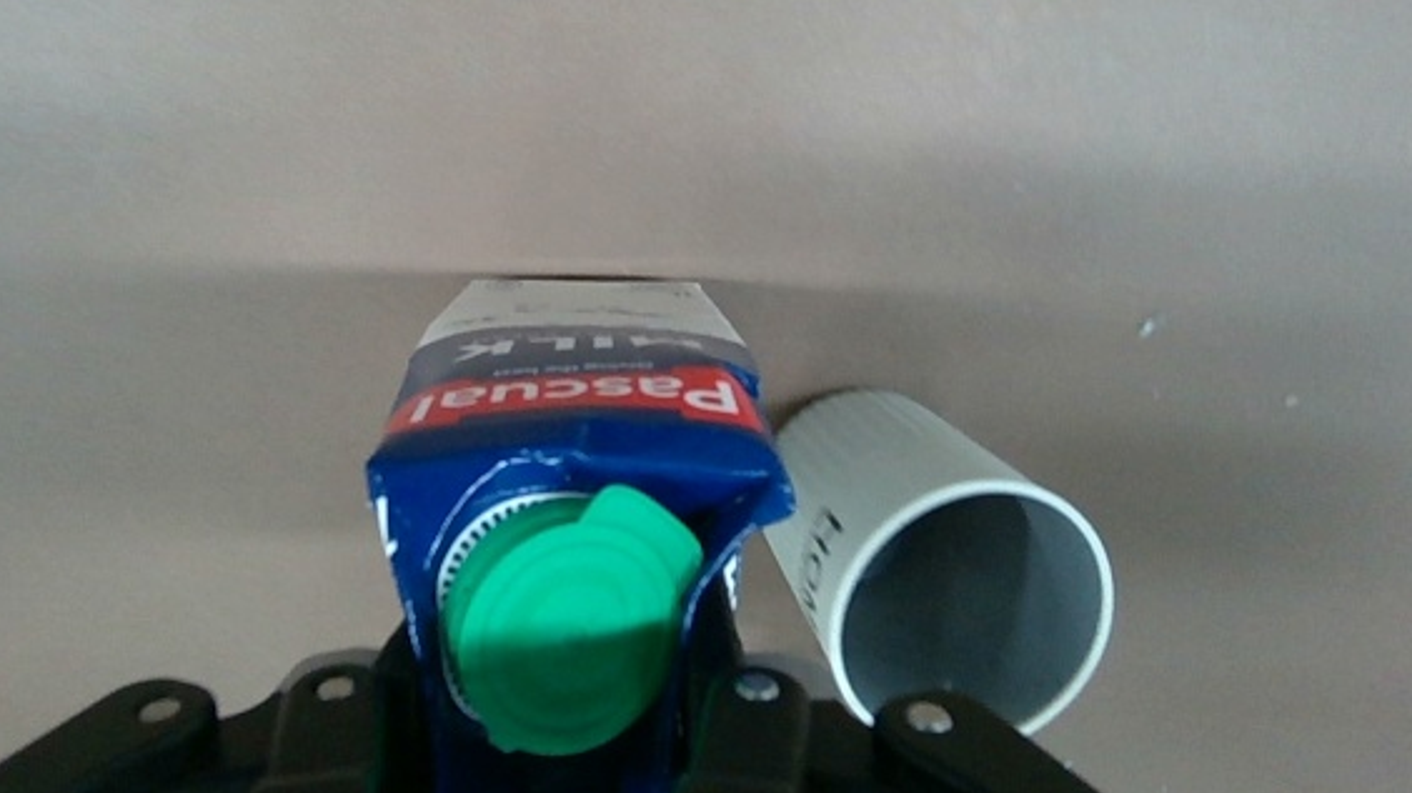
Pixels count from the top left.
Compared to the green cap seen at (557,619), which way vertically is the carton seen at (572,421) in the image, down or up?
up
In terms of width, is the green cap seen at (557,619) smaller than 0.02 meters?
no
